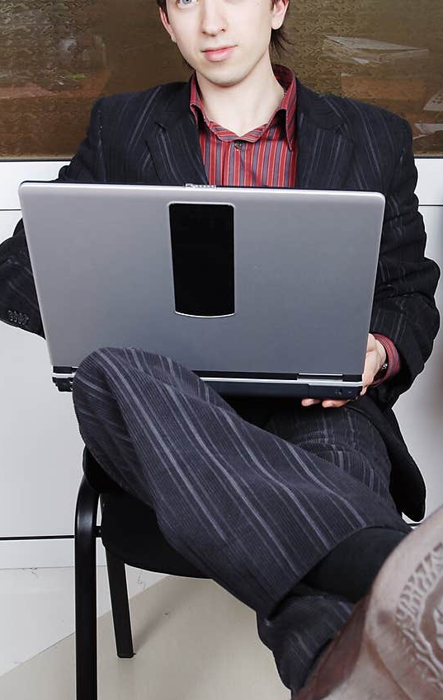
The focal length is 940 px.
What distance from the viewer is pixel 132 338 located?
3.70 feet

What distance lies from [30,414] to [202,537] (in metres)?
1.08

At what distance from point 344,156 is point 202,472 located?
71 cm

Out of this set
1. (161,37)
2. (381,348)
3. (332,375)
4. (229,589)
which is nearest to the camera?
(229,589)

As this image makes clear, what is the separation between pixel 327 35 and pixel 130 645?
118 centimetres

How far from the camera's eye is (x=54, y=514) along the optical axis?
202 centimetres

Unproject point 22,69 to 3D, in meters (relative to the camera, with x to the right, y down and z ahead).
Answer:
(-0.37, -0.52, 1.77)

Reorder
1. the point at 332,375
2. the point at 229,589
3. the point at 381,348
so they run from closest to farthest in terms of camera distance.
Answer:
the point at 229,589 → the point at 332,375 → the point at 381,348

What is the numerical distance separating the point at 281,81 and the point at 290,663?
1.05 metres

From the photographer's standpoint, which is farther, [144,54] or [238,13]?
[144,54]

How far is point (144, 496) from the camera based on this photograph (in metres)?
1.11

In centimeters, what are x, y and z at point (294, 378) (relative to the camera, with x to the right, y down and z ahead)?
(9, 3, 114)

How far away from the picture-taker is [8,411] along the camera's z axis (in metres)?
1.94

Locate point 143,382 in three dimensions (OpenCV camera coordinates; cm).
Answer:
(-8, 4, 102)

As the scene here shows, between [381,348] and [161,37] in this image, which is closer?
[381,348]

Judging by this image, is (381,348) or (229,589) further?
(381,348)

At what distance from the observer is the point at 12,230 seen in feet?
6.00

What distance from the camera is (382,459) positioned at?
4.17 feet

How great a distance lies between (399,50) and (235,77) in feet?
1.53

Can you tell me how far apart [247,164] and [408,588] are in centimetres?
100

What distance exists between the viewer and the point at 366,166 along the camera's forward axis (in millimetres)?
1492

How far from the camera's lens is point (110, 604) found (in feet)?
6.23

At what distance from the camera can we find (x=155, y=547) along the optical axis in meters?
1.24
